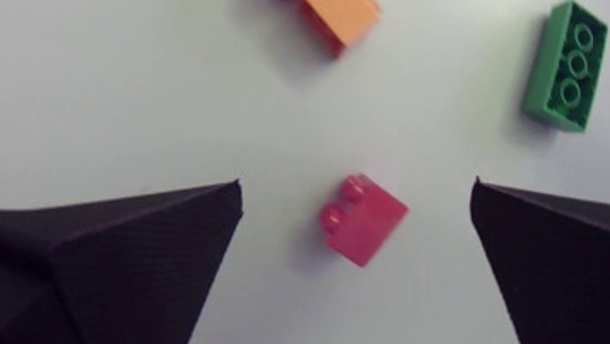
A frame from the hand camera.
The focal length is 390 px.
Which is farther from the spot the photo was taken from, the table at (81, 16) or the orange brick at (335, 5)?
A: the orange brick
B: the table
B: the table
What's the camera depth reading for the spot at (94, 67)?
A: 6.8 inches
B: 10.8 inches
A: 6.8 inches
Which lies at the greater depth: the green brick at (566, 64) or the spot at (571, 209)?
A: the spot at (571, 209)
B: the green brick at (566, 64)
B: the green brick at (566, 64)
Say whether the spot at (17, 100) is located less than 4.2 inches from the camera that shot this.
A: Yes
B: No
B: No
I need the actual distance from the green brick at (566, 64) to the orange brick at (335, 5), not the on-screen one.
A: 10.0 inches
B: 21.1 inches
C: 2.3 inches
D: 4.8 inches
D: 4.8 inches
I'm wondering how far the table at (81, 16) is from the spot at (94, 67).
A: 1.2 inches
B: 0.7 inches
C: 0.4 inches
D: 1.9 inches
A: 1.2 inches
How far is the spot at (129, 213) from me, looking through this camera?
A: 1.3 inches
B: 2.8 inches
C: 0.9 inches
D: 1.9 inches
B: 2.8 inches
